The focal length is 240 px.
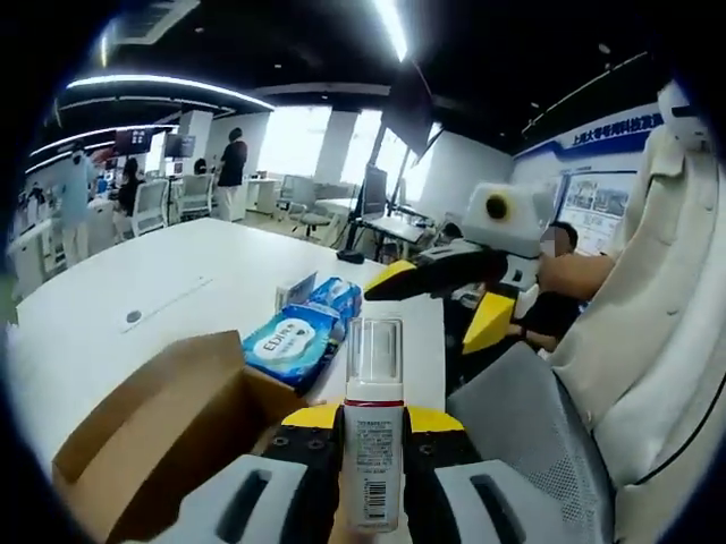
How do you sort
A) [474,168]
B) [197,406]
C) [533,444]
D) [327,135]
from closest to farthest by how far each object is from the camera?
1. [197,406]
2. [533,444]
3. [474,168]
4. [327,135]

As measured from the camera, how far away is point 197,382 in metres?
0.173

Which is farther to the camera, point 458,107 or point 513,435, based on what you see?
point 458,107

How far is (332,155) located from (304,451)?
4822 millimetres

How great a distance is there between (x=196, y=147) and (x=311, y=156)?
2.847 metres

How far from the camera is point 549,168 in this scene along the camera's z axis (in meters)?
1.974

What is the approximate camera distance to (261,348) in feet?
1.003

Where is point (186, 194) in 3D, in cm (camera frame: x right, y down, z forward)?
(-233.8, -127.0, 208.4)

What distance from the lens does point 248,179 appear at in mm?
3409

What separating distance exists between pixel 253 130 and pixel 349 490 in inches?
234.47

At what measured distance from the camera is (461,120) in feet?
9.753

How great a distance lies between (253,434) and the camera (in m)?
0.220

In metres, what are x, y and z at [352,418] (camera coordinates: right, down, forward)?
(-0.010, 0.055, 0.097)

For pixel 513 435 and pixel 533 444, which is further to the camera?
pixel 513 435

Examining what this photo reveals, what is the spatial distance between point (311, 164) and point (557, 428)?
195.63 inches

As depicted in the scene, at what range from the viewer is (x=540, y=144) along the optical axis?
211.2 centimetres

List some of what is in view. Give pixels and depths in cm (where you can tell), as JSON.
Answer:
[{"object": "bottle", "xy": [372, 426], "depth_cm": 9.5}, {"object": "open shoe box", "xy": [159, 419]}]

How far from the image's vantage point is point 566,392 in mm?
200
